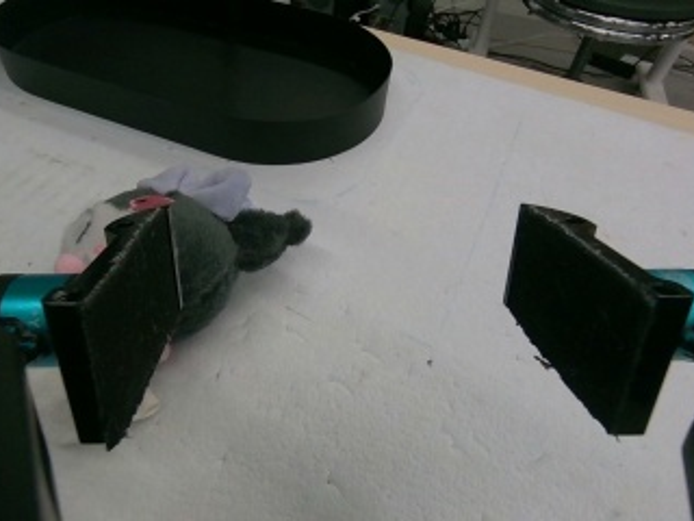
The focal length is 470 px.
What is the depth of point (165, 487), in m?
0.160
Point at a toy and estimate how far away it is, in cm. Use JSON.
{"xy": [233, 237], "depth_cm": 18.8}
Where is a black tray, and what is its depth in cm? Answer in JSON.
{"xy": [250, 79], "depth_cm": 34.1}
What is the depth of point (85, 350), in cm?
7.2
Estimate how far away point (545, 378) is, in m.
0.192
